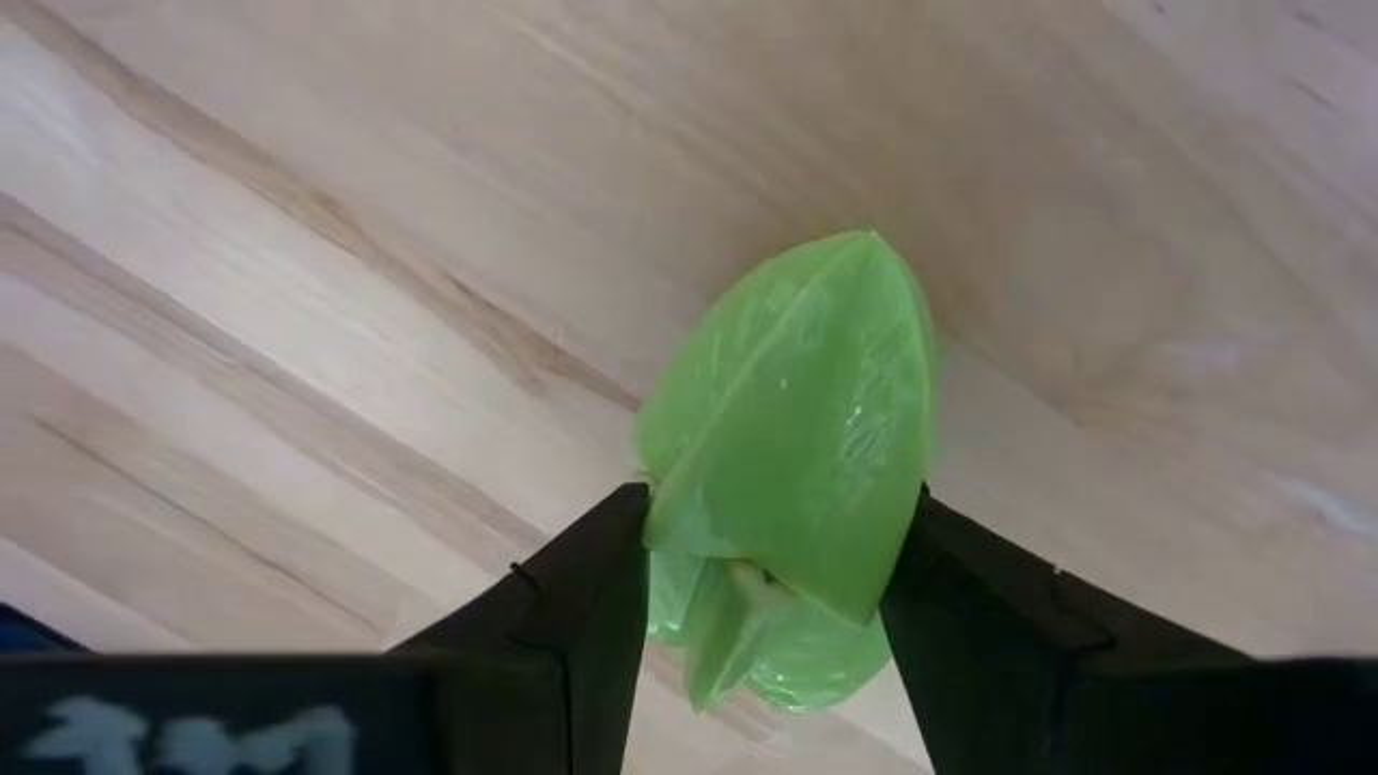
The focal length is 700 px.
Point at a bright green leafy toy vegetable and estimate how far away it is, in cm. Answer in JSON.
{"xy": [786, 416], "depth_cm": 8.5}
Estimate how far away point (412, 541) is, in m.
0.178
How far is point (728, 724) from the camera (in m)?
0.185
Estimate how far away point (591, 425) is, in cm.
14.5
